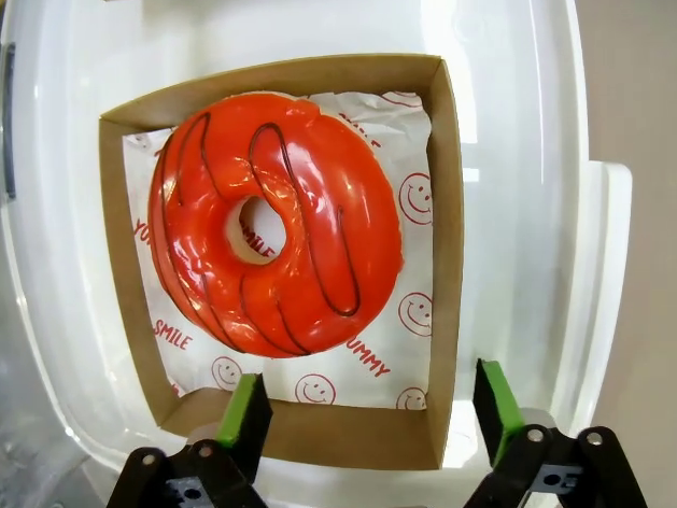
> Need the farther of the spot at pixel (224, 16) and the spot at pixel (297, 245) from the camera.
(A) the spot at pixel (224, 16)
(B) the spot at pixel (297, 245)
A
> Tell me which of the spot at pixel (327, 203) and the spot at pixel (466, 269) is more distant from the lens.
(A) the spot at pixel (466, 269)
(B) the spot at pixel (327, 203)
A
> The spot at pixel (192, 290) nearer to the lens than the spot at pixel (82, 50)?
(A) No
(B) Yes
B
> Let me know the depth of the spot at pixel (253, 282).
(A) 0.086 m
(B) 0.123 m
B
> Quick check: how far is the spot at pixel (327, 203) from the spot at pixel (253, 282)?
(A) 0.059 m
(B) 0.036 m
B
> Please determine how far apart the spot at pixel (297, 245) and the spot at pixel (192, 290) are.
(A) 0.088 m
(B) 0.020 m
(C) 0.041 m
C
